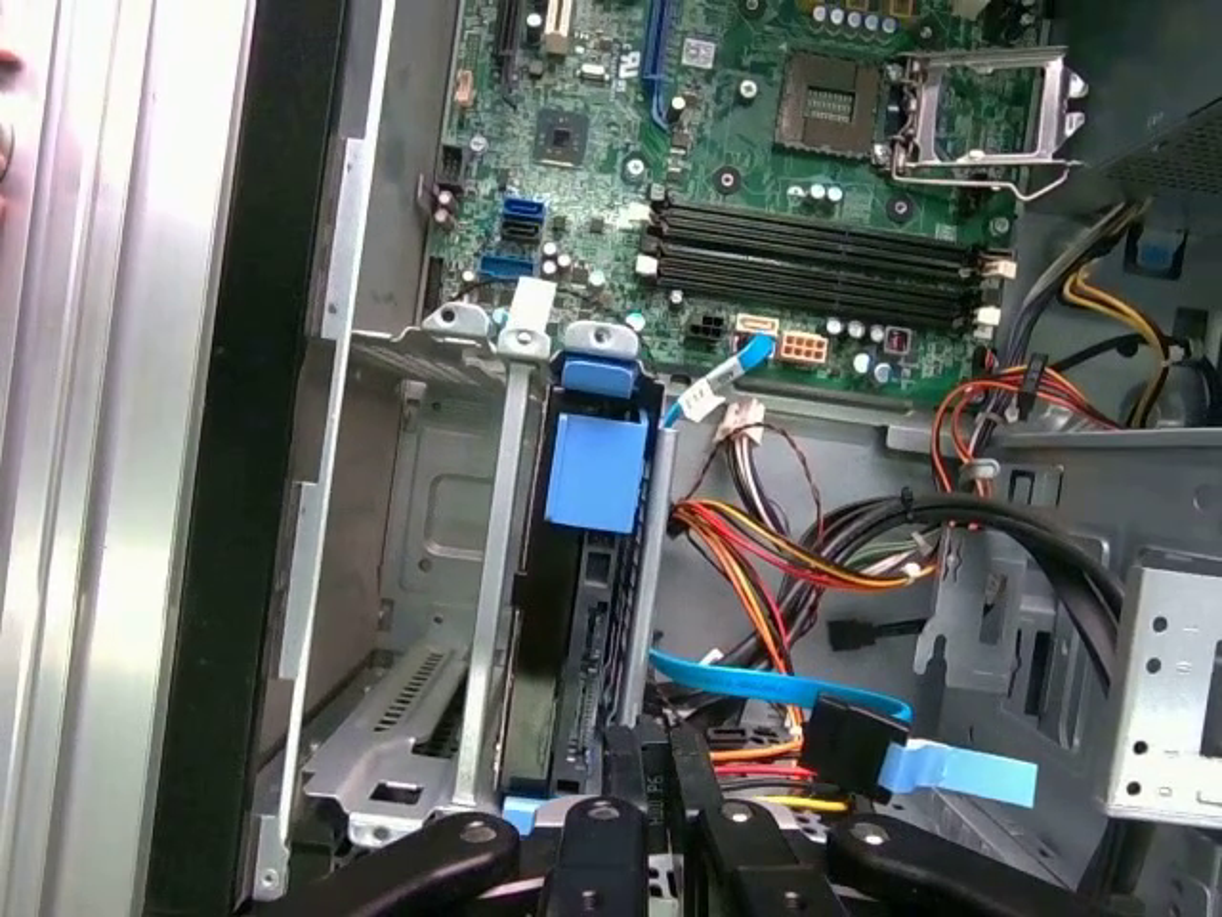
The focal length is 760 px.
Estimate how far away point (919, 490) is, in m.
0.339
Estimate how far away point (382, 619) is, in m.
0.334
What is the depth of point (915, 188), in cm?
32.4
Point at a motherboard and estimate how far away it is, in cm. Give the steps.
Pixel: (676, 161)
Edges: (440, 162), (1016, 205)
Apparent size = √((1016 − 440)² + (205 − 162)²) = 578 px
Real size ≈ 24.6 cm
Distance = focal length × real size / apparent size = 760 × 24.6 / 578 = 32.3 cm
